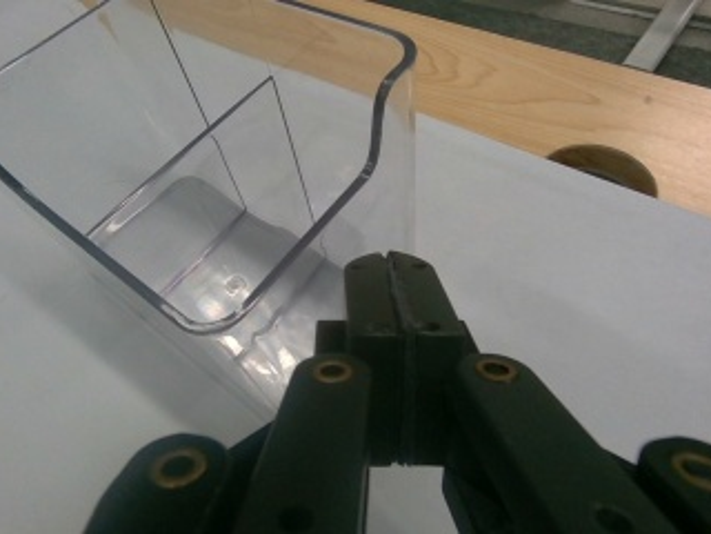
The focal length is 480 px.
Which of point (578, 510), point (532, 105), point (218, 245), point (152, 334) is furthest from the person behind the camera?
point (532, 105)

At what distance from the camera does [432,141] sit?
8.39 inches

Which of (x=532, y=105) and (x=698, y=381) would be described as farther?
(x=532, y=105)

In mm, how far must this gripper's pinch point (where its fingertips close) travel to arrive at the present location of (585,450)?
62

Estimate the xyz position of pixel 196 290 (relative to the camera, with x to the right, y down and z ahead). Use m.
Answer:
(-0.061, 0.009, 0.184)

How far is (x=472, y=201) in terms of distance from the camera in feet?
0.634

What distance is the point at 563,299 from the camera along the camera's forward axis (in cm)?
16.7

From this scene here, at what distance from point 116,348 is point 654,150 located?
24.4cm

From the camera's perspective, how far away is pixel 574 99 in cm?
24.7

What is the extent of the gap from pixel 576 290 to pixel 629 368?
0.030 metres

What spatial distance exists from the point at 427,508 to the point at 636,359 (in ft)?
0.262

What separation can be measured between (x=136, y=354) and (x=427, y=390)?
0.130 meters

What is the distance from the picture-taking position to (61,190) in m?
0.218

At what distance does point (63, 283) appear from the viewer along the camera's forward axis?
19.2 centimetres

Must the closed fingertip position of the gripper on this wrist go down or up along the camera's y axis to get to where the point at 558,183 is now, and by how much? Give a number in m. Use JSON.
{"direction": "up", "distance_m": 0.039}

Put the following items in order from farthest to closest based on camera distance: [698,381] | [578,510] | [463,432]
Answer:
[698,381] → [463,432] → [578,510]

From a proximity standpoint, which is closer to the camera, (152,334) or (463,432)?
(463,432)

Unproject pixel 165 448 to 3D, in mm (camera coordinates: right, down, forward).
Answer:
(-23, 22, 58)

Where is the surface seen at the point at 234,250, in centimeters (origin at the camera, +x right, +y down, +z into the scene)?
(-4.9, -0.7, 19.3)

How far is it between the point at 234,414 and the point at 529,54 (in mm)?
243

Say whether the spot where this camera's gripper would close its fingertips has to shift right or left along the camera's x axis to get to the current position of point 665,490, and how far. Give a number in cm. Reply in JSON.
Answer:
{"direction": "right", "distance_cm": 2.9}

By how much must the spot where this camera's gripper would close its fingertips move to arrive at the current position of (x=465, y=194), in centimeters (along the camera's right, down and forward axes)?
(3.9, -3.5, 8.3)

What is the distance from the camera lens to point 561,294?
168mm

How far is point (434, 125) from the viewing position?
218 mm

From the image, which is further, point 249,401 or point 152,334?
point 152,334

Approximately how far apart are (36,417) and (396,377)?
0.147 metres

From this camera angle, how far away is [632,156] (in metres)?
0.222
